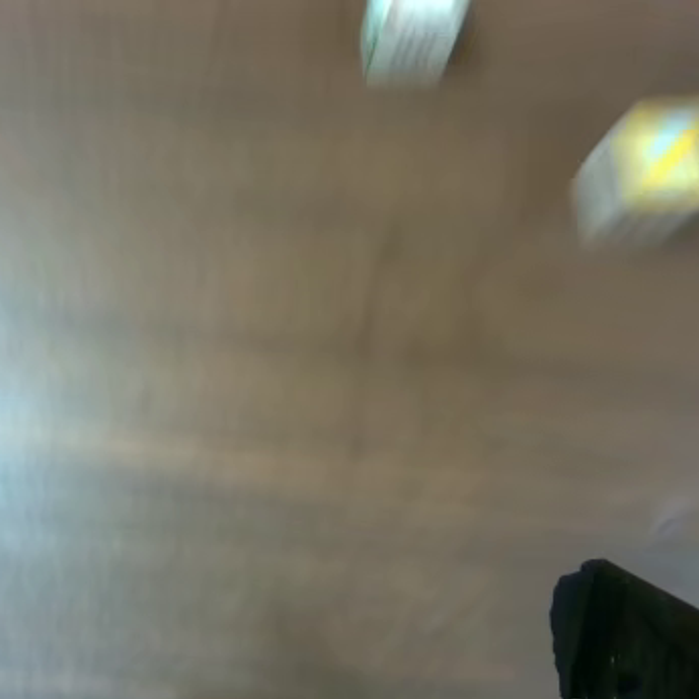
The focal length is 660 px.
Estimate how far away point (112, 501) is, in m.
0.214
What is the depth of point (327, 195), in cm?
23.7
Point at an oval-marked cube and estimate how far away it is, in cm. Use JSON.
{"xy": [661, 165], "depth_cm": 20.9}
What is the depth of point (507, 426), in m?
0.217
